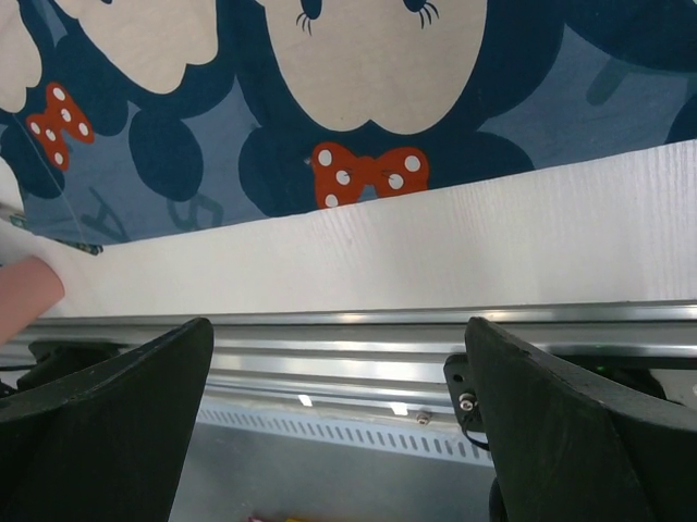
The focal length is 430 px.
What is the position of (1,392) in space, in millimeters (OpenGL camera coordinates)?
(-400, -147, -487)

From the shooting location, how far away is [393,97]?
0.232 meters

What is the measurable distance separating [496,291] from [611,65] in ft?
0.452

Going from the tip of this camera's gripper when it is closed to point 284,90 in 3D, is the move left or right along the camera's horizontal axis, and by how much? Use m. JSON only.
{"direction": "left", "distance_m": 0.035}

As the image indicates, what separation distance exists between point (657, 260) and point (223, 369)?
0.385 m

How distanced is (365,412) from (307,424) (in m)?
0.078

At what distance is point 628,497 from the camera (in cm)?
6.6

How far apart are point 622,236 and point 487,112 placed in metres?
0.098

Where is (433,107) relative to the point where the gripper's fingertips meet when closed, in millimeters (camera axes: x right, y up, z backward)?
(49, 104, -78)

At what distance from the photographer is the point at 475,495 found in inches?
15.05

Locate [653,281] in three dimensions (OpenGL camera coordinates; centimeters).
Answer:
(16.7, -0.9, -23.0)

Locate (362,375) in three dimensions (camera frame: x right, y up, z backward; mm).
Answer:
(12, -95, -364)

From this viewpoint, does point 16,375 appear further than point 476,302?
Yes

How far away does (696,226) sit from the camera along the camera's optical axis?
0.208 m

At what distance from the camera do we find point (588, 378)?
92 mm

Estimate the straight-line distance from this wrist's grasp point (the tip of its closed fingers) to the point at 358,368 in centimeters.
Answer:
22.2

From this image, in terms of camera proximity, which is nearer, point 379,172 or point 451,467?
point 379,172

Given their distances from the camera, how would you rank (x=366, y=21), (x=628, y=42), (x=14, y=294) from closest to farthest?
(x=628, y=42) → (x=366, y=21) → (x=14, y=294)

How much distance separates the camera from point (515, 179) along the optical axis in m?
0.230

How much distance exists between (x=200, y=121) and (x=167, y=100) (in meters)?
0.030

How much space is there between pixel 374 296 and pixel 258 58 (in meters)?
0.175

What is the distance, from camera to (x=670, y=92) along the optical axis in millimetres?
184

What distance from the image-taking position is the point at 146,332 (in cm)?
47.4

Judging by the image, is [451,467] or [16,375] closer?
[451,467]

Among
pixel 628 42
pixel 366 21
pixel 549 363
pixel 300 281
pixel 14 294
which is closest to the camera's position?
pixel 549 363

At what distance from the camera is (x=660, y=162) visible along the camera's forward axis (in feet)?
0.655

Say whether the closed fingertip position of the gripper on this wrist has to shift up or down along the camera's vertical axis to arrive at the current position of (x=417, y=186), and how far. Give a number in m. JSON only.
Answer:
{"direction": "up", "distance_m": 0.067}
